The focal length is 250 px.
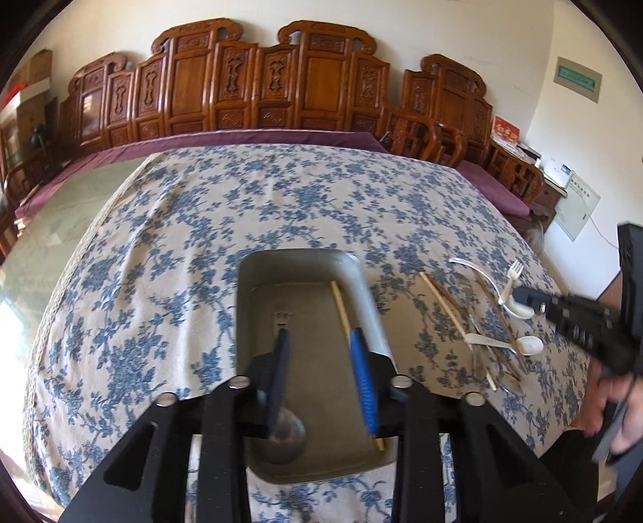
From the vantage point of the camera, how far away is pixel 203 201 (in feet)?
1.262

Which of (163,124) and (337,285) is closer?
(337,285)

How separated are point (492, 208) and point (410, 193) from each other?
293 mm

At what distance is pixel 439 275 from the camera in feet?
1.109

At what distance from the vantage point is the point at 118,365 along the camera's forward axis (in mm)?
181

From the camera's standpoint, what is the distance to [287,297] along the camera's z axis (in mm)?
272

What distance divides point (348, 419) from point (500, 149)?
1.727 meters

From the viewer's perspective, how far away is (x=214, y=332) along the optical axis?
23.2 cm

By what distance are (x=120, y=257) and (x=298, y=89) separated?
117.1 cm

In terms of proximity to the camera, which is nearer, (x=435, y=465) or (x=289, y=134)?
(x=435, y=465)

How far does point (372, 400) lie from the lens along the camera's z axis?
0.071 metres

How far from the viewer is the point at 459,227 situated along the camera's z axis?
0.447 meters

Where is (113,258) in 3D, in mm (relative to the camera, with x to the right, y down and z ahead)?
(-309, -23, 271)

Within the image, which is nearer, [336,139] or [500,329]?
[500,329]

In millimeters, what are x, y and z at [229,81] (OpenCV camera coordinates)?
(-462, -967, 901)

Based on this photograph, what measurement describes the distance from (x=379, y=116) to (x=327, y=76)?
356mm

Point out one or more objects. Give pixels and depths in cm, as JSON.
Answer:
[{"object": "metal fork", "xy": [281, 318], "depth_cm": 25.3}, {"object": "metal tray", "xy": [360, 283], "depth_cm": 24.6}, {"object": "chopstick", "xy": [341, 307], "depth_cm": 26.9}]

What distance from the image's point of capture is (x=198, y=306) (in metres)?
0.248
